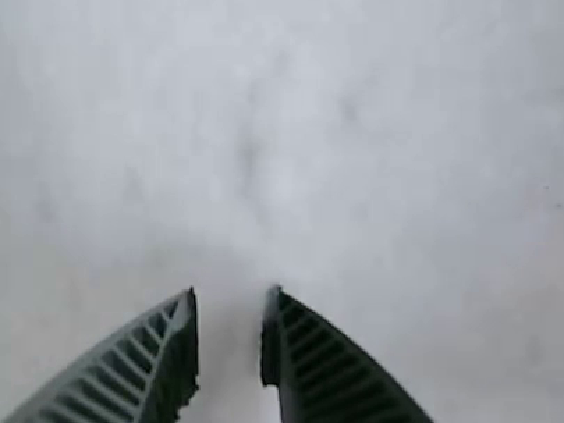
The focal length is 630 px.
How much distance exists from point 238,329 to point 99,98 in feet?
0.192

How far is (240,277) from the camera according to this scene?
13.2 centimetres

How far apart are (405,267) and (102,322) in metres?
0.066

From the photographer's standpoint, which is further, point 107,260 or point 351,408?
point 107,260

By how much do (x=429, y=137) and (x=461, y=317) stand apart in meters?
0.036

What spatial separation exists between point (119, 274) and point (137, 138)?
3.0cm

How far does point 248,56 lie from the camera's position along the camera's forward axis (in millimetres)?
130

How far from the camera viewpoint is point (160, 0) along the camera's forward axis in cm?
13.3

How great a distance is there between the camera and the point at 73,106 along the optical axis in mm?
136

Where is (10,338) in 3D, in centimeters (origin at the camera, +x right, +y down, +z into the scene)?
(-6.1, 2.9, 13.9)

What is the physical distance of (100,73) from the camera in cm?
13.5

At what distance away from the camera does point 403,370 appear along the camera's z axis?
5.10 inches

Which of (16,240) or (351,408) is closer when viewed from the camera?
(351,408)

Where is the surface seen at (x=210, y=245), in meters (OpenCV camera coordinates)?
(-0.015, 0.007, 0.133)

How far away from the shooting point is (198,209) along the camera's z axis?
5.24 inches

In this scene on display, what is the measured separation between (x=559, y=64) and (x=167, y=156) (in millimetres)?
80

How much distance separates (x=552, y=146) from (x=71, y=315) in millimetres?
105

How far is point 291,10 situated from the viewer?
12.8cm

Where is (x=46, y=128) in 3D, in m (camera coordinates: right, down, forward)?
(-0.052, -0.018, 0.137)

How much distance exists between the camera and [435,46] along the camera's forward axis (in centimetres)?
12.4
